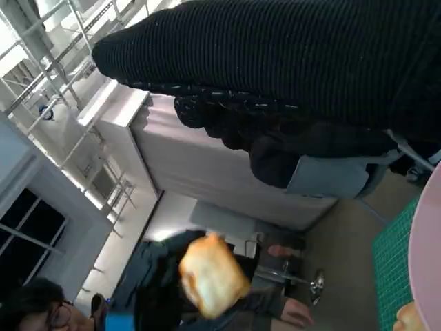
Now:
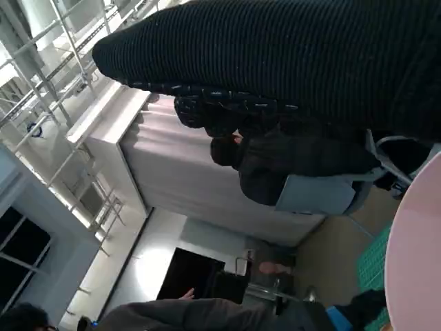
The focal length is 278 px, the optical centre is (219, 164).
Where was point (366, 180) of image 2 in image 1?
[381, 163]
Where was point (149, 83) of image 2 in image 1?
on the gripper
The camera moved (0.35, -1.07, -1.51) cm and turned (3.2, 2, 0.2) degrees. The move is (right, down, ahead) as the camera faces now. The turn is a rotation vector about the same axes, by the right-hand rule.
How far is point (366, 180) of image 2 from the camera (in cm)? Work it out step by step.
In image 1: (381, 163)
Lens distortion: small
Without the rotation = (381, 163) rotated by (-3.2, -2, -0.2) degrees = (368, 178)
Shift in x = 368 − 366 = 2 px, too small to triangulate
Depth ≈ 114.7 cm
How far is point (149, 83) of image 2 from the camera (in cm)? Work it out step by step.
In image 1: it moves with the camera, so can't triangulate
Depth ≈ 8.3 cm
